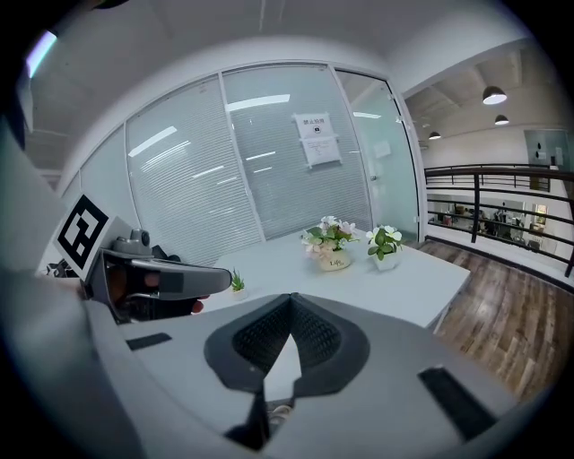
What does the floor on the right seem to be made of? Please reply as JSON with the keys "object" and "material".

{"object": "floor", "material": "wood or wood-look planks"}

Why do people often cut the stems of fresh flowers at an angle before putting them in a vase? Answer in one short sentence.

An angled cut keeps the stem from sitting flat on the bottom of the vase, so it can take up water more easily.

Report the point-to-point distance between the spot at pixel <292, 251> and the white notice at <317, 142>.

About 91.3 cm.

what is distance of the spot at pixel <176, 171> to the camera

Estimated at 86.1 cm.

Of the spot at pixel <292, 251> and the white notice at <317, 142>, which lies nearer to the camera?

Going with the spot at pixel <292, 251>.

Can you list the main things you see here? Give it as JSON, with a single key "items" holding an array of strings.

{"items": ["gripper jaws", "second gripper with a black-and-white square marker", "white table", "potted flowers", "small green plant", "glass partition with blinds", "paper notice", "black railing", "wood-look floor", "ceiling lamps"]}

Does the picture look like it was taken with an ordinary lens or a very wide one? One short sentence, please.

It looks like a very wide fisheye lens, with curved lines and dark rounded corners.

